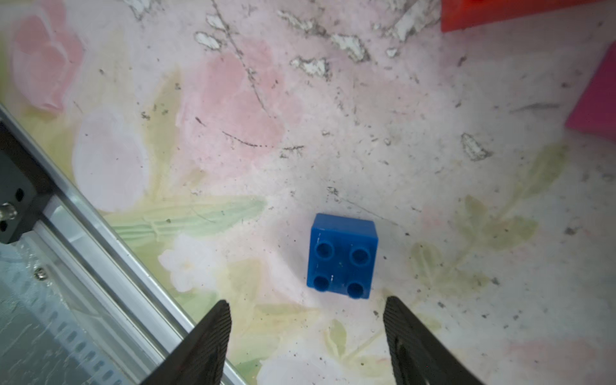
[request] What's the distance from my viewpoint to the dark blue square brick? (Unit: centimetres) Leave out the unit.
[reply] 10.2
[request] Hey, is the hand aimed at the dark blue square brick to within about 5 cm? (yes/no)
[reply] Yes.
